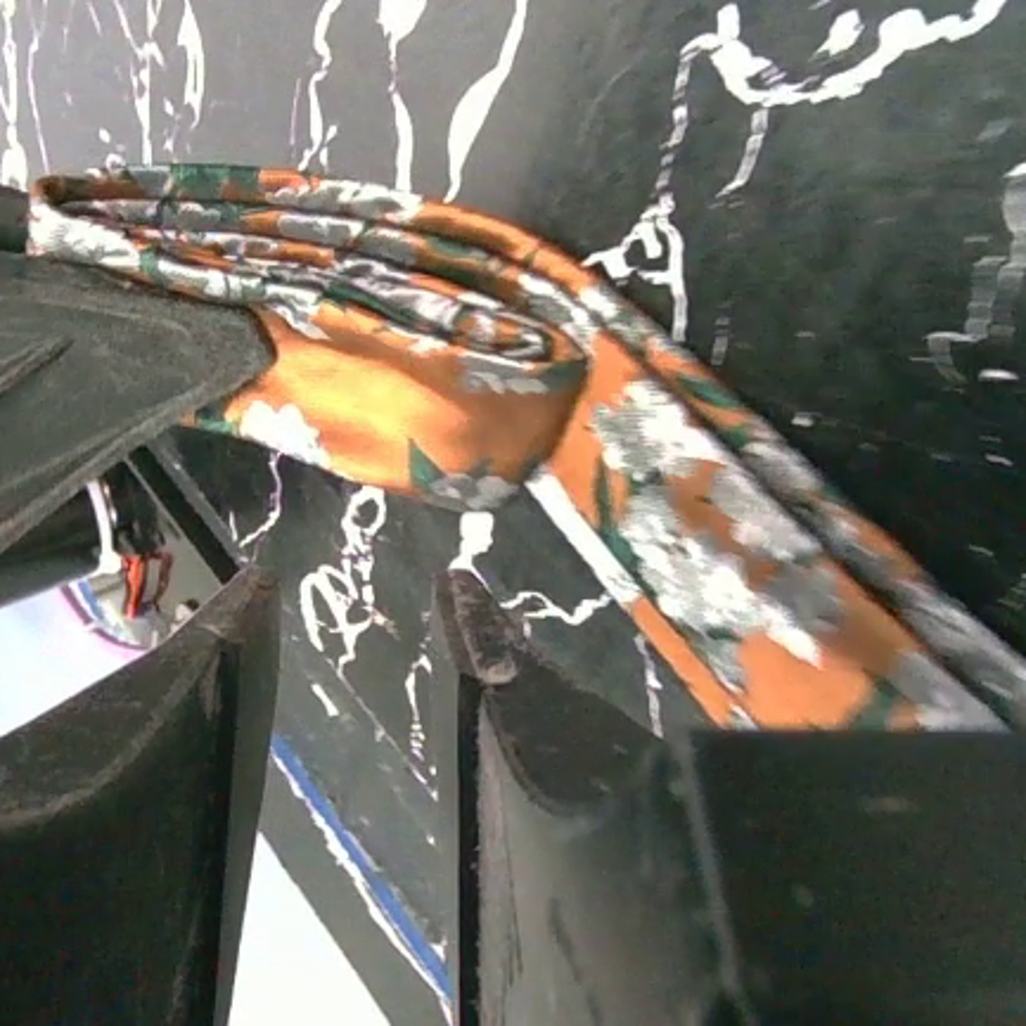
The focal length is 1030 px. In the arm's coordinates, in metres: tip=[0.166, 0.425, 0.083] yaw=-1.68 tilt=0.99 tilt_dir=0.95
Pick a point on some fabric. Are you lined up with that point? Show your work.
Fabric: pixel (472, 380)
Where the gripper would land if lowered straight down: (597, 487)
Gap right in the picture ≈ -0.015 m
Gap up in the picture ≈ 0.019 m
Picture right, in the arm's axes = (cos(yaw), sin(yaw)) = (cos(-1.68), sin(-1.68)) = (-0.109, -0.994)
Picture up, in the arm's axes = (-sin(yaw), cos(yaw)) = (0.994, -0.109)
Move = gap right * picture right + gap up * picture up = -0.015 * (-0.109, -0.994) + 0.019 * (0.994, -0.109) = (0.021, 0.013) m
Target = tip + move = (0.166, 0.425) + (0.021, 0.013) = (0.187, 0.438) m
Length of the move = sqrt(0.021^2 + 0.013^2) = 0.025 m
Lined up (within 0.02 m)? 0.025 >= 0.02, so no
